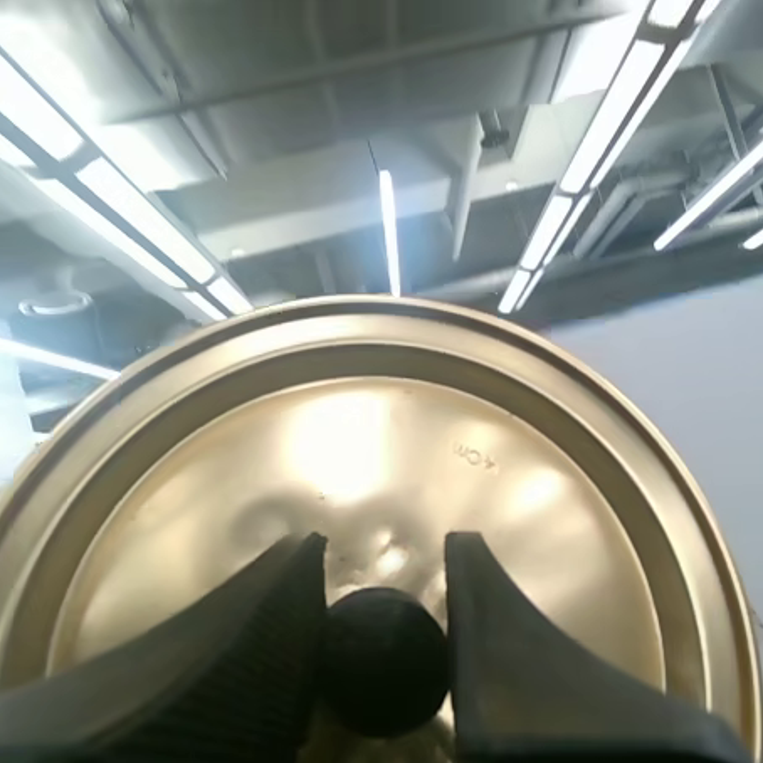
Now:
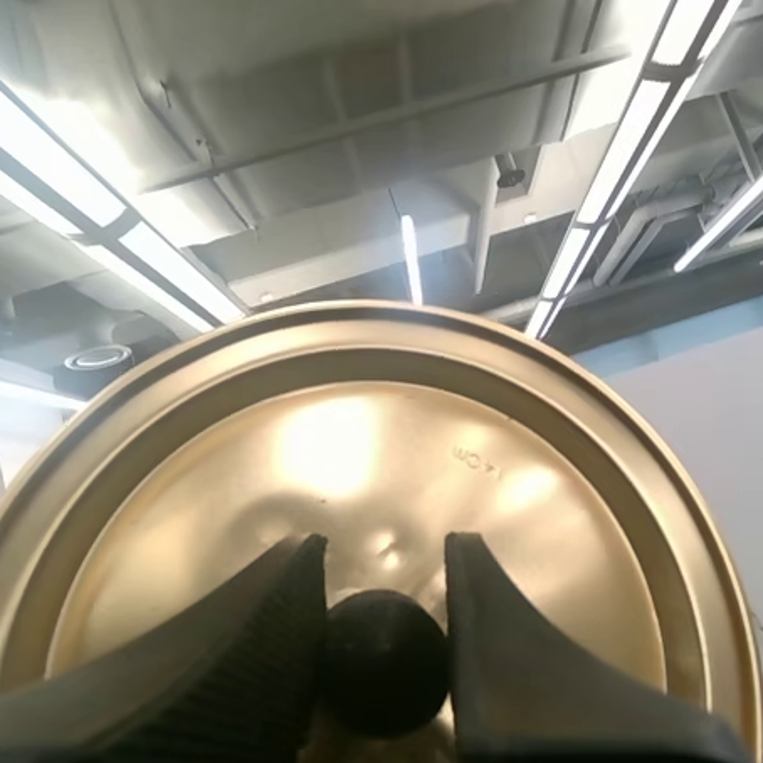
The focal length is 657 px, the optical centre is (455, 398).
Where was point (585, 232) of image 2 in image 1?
[567, 201]
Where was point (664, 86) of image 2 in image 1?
[658, 49]
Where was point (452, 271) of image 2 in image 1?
[430, 236]
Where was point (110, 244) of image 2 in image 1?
[67, 181]
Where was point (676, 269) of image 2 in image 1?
[656, 247]
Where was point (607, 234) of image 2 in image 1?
[589, 206]
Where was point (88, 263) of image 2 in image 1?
[43, 200]
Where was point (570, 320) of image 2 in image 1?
[547, 292]
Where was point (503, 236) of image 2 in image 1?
[483, 202]
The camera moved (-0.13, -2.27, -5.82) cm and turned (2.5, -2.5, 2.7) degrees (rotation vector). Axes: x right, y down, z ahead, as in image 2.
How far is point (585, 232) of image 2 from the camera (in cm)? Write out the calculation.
Match in image 1: (567, 201)
Lens distortion: small
Corrected for the turn = (567, 201) rotated by (-2.5, 2.5, -2.7) degrees = (586, 225)
Parallax in y = 225 − 232 = -7 px, too small to triangulate
Depth by eye ≈ 343.1 cm
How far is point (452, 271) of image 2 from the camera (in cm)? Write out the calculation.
Match in image 1: (430, 236)
Lens distortion: small
Corrected for the turn = (430, 236) rotated by (-2.5, 2.5, -2.7) degrees = (452, 267)
Parallax in y = 267 − 271 = -4 px, too small to triangulate
Depth by eye ≈ 504.7 cm
